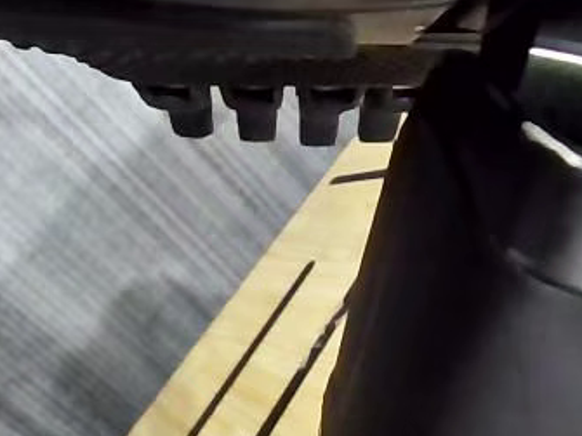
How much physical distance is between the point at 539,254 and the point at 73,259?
65.2cm

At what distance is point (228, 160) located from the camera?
28.96 inches

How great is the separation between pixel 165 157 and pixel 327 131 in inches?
23.29

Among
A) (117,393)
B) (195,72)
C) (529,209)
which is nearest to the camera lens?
(529,209)

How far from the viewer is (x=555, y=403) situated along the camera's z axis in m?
0.05

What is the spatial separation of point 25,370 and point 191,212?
0.27 metres

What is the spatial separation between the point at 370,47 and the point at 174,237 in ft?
2.14

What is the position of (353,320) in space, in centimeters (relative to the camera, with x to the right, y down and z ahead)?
(0.9, 1.4, 7.3)

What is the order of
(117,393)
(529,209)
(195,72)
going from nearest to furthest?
(529,209) < (195,72) < (117,393)

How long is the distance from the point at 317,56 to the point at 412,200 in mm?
23

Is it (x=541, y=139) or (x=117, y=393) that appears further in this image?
(x=117, y=393)

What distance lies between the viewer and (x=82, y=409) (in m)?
0.64

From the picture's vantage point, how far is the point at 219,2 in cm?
5.4

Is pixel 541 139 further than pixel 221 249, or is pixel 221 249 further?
pixel 221 249

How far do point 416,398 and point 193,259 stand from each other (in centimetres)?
66.9

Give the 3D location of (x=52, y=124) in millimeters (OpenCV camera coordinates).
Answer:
(-286, -113, 616)

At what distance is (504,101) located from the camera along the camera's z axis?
0.175 ft

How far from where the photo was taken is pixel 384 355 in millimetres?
62

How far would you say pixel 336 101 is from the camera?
0.11 m

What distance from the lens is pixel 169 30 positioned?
0.06 meters

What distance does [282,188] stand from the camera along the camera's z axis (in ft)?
2.55

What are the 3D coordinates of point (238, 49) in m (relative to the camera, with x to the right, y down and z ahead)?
(-0.007, -0.022, 0.065)
